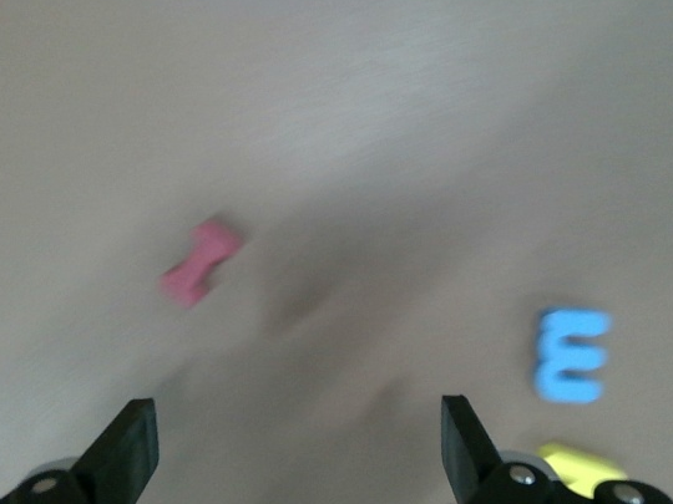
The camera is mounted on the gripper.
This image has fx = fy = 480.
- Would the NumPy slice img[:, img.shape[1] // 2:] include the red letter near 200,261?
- No
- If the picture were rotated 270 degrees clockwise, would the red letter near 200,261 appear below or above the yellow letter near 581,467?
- Below
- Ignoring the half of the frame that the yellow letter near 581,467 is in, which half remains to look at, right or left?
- Left
